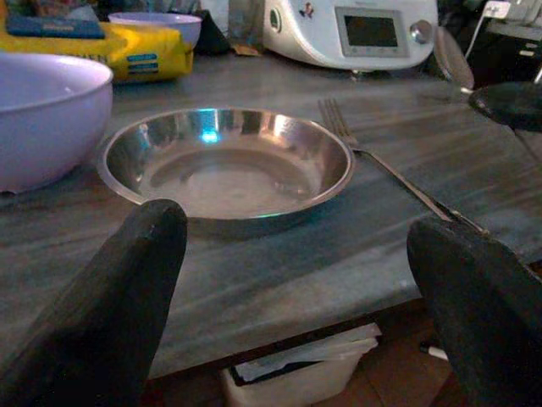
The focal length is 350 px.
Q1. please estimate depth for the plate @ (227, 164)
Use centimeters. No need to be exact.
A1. 25

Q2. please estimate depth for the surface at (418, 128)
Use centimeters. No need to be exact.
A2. 36

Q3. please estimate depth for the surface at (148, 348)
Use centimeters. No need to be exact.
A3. 7

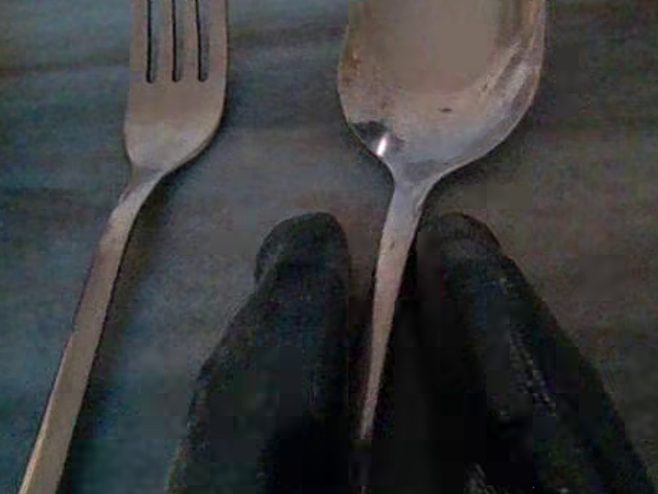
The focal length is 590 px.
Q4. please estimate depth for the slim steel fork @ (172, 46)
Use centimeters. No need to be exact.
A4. 13

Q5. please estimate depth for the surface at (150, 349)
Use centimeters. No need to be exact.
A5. 10

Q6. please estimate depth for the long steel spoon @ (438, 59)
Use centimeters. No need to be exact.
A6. 12

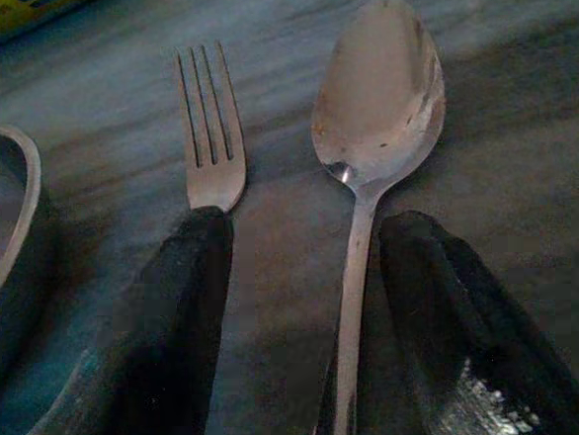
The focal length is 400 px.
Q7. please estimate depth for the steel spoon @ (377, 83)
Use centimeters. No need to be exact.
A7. 11

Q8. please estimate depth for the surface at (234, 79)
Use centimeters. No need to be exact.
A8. 16

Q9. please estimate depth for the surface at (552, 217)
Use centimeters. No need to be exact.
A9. 9

